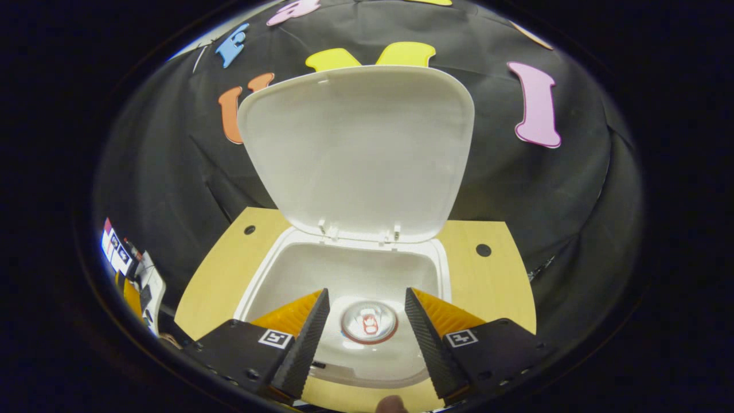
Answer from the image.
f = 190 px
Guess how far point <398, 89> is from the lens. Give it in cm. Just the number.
8.9
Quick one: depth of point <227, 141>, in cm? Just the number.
52.1
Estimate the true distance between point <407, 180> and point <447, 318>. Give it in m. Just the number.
0.121
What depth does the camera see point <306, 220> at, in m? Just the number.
0.210
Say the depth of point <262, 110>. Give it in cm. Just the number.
10.7
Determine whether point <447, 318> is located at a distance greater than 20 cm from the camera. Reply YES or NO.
NO
